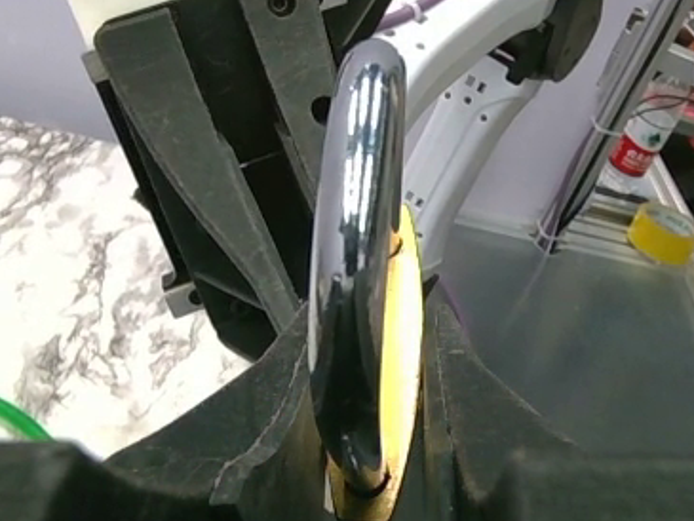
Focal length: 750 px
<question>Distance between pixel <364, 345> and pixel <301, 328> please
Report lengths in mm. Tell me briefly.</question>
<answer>Pixel <364, 345> and pixel <301, 328> sit about 30 mm from each other.</answer>
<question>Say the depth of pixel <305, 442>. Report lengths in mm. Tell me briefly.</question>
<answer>From where the picture was taken, pixel <305, 442> is about 91 mm away.</answer>
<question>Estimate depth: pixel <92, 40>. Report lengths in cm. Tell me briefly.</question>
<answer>From where the picture was taken, pixel <92, 40> is about 21.2 cm away.</answer>
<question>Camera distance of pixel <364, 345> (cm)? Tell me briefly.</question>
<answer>Looking through the camera, pixel <364, 345> is about 9.9 cm away.</answer>
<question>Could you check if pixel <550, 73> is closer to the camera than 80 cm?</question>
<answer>yes</answer>
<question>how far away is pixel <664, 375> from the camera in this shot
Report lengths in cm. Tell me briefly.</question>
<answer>The depth of pixel <664, 375> is 84.7 cm.</answer>
